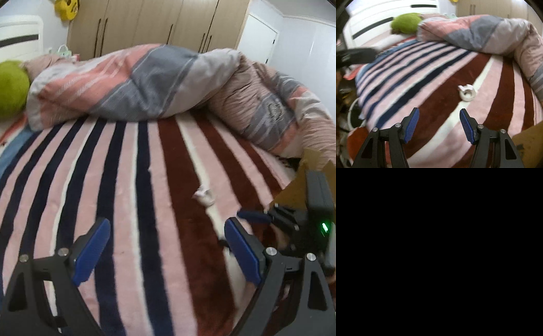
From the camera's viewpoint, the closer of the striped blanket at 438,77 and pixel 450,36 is the striped blanket at 438,77.
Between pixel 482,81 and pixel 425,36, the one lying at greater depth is pixel 425,36.
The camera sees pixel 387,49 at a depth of 0.462m.
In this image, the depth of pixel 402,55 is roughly 0.393m.
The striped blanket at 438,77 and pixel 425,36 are 0.409m apart.
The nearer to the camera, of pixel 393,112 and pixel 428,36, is pixel 393,112.
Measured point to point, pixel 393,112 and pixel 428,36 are 0.518m apart.
